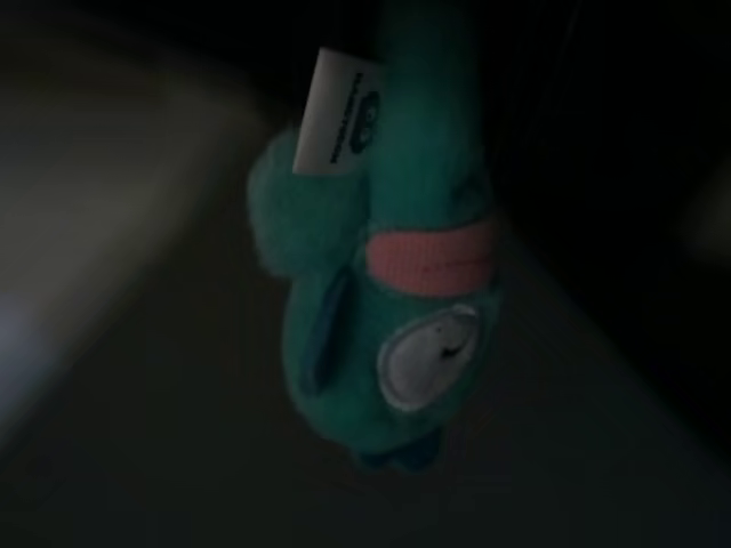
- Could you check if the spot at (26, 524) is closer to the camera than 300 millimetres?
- Yes.
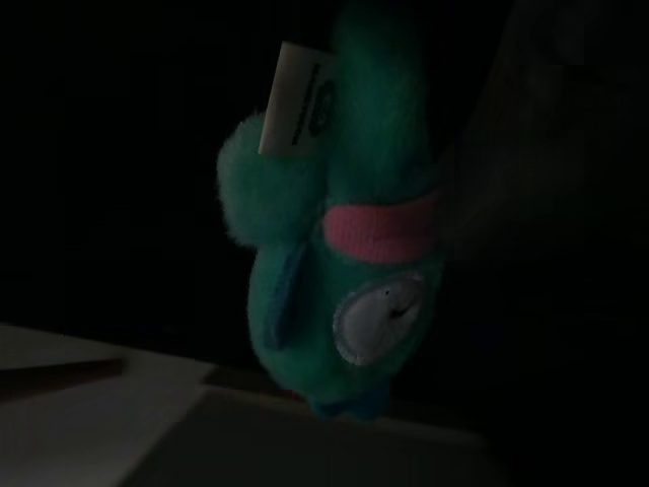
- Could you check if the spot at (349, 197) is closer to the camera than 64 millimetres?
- No.
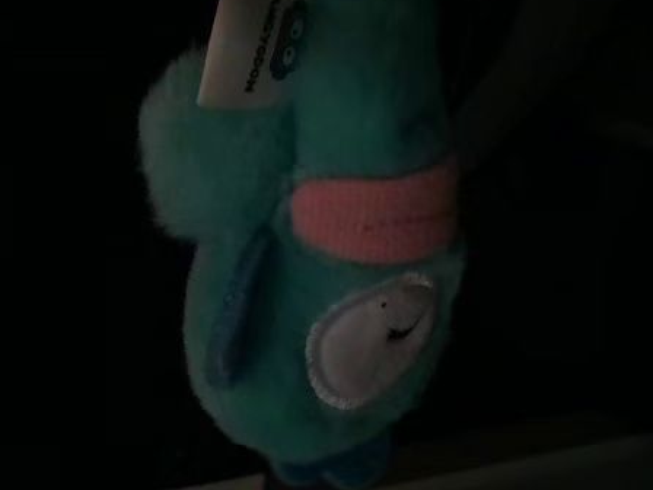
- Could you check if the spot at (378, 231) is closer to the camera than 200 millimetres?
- Yes.
